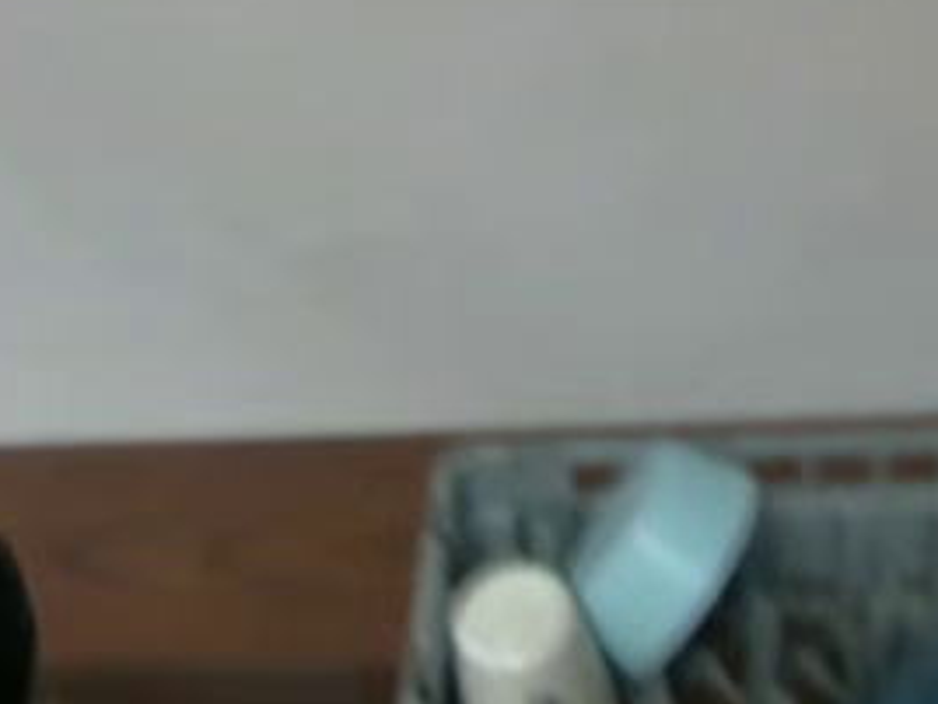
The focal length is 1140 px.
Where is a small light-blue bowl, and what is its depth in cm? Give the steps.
Position in the image: (673, 527)
Edges: (600, 641), (720, 460)
Apparent span = √((720 − 600)² + (641 − 460)²) = 217 px
Real span ≈ 10.6 cm
Distance = focal length × real span / apparent span = 1140 × 10.6 / 217 = 55.7 cm
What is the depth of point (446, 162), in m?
0.696
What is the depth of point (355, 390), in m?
0.778
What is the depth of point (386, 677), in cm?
62.2
